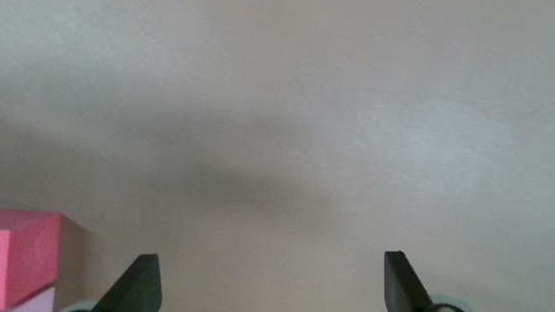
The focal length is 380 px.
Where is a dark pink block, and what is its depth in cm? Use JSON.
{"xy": [18, 239], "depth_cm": 28.8}
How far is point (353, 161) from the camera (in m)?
0.336
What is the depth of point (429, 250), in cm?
33.2
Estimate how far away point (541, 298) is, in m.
0.328
